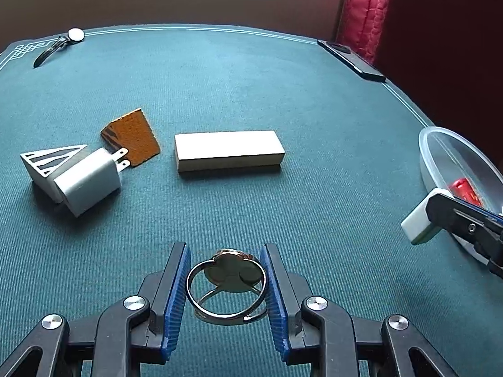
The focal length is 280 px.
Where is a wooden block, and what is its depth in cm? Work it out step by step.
Position in the image: (131, 131)
Opposite edges: (116, 148), (151, 128)
Size in the image = sqrt((151 - 116)^2 + (148 - 128)^2) = 40 px
True size: about 3.4 cm
Depth = focal length * true size / size in the image = 280 * 3.4 / 40 = 23.8 cm
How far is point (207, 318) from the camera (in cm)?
10.1
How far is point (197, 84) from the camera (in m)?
0.317
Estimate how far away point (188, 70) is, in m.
0.340
